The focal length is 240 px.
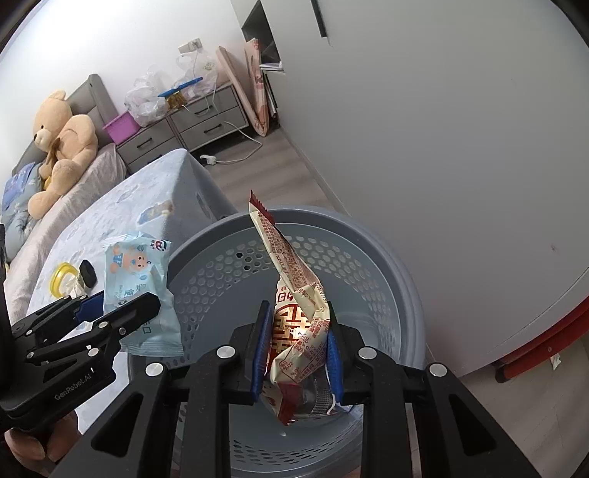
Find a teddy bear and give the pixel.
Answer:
[62,145]

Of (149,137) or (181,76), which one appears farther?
(149,137)

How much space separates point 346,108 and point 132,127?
150.8 cm

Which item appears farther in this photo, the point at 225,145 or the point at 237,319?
the point at 225,145

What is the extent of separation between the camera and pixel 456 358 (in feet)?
1.039

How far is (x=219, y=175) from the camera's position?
1.372 metres

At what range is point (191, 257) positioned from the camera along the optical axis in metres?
0.250

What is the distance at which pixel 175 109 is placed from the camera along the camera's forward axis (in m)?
1.261

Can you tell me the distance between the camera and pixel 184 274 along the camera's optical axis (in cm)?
24.9

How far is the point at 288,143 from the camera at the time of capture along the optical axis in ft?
4.588

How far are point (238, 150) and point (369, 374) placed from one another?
1643 mm

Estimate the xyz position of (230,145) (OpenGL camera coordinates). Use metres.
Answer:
(-0.466, 0.689, -1.600)

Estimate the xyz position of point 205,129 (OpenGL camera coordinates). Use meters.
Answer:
(-0.599, 0.746, -1.404)

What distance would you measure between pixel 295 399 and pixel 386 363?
48 mm

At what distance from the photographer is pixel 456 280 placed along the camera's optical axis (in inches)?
11.31

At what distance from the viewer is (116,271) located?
143 mm

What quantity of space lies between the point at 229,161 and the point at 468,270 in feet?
4.770

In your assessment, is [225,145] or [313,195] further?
[225,145]
